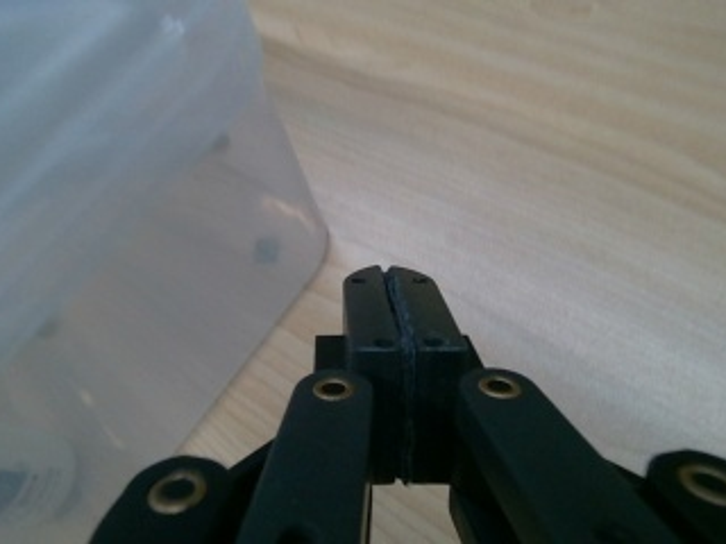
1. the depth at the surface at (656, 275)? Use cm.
17.2 cm
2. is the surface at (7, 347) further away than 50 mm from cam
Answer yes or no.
yes
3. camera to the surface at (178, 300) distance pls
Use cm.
14.3 cm
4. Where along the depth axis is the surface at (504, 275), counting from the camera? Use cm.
18.3 cm
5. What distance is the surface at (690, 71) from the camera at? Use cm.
20.8 cm
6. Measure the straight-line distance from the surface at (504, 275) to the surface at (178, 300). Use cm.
11.4 cm
